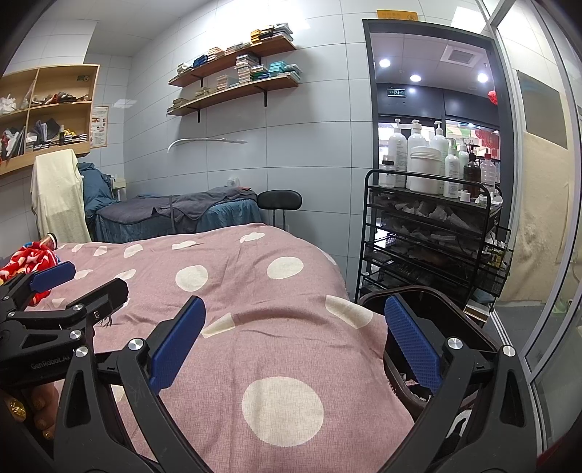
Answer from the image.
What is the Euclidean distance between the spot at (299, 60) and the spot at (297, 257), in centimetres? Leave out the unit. 146.1
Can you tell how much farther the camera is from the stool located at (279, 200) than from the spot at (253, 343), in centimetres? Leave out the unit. 122.6
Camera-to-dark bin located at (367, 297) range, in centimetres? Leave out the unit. 41.2
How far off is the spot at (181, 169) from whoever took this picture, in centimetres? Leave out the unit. 186.8
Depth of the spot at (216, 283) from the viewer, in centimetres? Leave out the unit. 41.3
